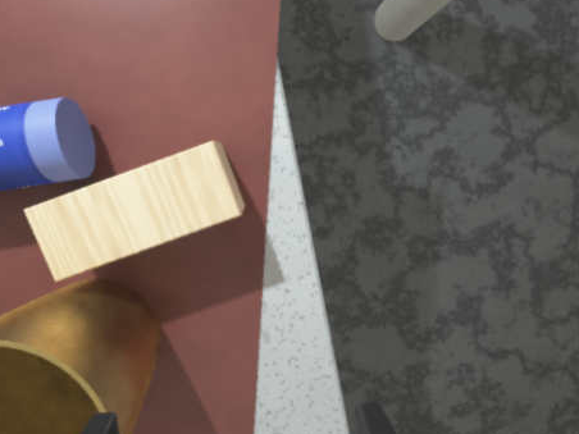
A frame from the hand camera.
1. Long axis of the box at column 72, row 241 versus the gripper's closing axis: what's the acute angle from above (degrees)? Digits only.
18
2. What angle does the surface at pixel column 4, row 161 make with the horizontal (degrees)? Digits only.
23
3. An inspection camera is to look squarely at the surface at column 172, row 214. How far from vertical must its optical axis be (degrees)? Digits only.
0
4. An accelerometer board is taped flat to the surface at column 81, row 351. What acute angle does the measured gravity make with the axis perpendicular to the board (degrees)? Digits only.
88
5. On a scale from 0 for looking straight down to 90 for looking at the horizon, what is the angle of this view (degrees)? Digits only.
9
